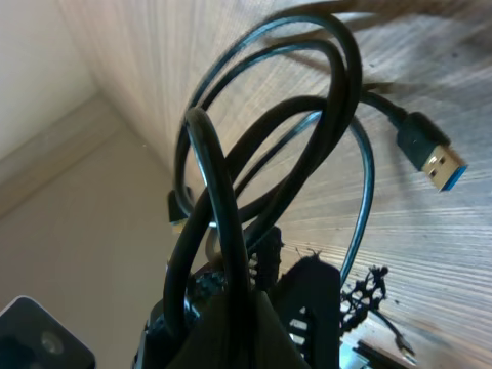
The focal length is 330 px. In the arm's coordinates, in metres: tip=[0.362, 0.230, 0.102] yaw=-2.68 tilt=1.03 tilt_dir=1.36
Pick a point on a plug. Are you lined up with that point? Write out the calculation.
Plug: at (421, 139)
Where the gripper would land if lowered vertically: (456, 88)
Gap right in the picture ≈ 0.004 m
Gap up in the picture ≈ -0.013 m
Picture right, in the arm's axes = (cos(yaw), sin(yaw)) = (cos(-2.68), sin(-2.68)) = (-0.895, -0.445)
Picture up, in the arm's axes = (-sin(yaw), cos(yaw)) = (0.445, -0.895)
Move = gap right * picture right + gap up * picture up = 0.004 * (-0.895, -0.445) + (-0.013) * (0.445, -0.895) = (-0.009, 0.010) m
Goal = tip + move = (0.362, 0.230) + (-0.009, 0.010) = (0.353, 0.240) m
Distance to move = sqrt((-0.009)^2 + 0.010^2) = 0.013 m
Lined up (within 0.02 m)? 0.013 < 0.02, so yes
